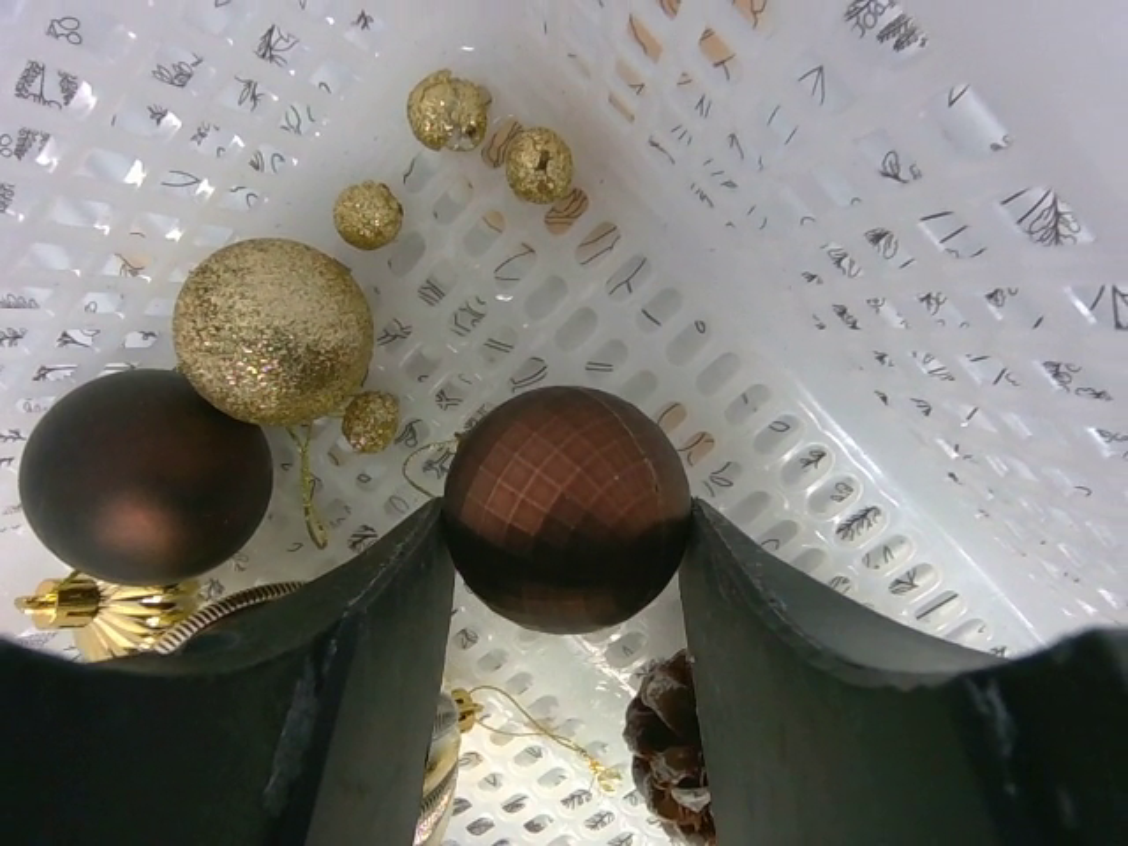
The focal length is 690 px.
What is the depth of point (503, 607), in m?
0.126
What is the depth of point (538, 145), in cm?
13.8
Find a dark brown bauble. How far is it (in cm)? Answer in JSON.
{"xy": [147, 485], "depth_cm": 13.8}
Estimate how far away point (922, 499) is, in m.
0.155
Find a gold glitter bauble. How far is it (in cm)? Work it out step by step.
Location: (272, 321)
Endpoints: (173, 332), (372, 332)
Size in the image = 372 - 173 = 199 px
True size ≈ 3.8 cm
Distance from the camera = focal length · true size / size in the image = 690 · 3.8 / 199 = 13.2 cm
